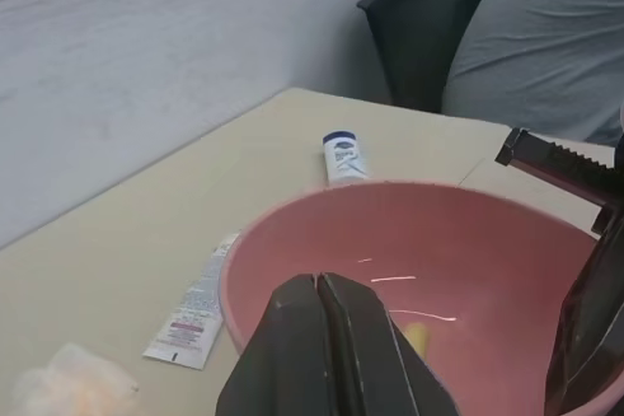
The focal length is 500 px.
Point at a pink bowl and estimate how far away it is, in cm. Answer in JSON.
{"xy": [473, 265], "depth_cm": 21.8}
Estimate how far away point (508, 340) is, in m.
0.202
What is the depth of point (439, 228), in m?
0.221
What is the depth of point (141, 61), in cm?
70.2
